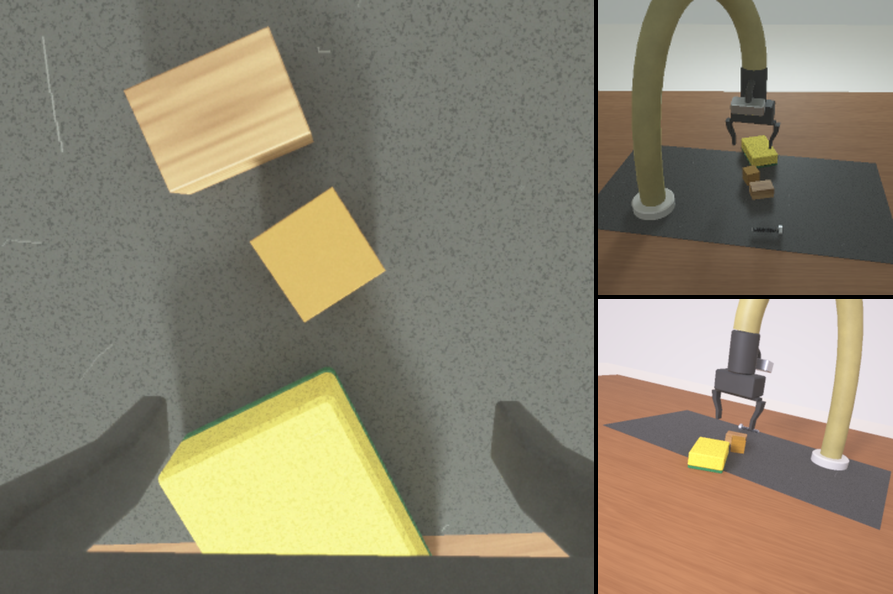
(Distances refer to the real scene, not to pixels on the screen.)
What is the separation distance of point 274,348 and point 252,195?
0.197 feet

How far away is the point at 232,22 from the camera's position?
177 millimetres

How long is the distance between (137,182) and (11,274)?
0.202 ft

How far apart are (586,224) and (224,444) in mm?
156

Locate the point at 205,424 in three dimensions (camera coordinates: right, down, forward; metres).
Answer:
(-0.037, 0.052, 0.205)

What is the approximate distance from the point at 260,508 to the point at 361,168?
0.420 feet

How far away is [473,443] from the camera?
0.199 meters

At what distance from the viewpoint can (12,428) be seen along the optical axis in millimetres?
212

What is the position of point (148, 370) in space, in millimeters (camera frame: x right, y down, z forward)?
(-59, 29, 203)

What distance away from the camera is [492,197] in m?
0.181

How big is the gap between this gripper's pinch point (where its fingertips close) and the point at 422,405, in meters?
0.086

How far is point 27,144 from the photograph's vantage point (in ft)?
0.625

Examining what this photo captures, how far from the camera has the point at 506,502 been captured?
0.663 ft

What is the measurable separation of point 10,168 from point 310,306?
0.126 metres

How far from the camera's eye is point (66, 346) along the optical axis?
20.4 centimetres

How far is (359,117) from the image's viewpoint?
0.180m

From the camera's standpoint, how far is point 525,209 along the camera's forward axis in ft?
0.593

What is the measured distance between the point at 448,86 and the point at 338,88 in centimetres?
4.0

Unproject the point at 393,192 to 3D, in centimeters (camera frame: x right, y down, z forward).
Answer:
(3.6, -3.9, 18.3)
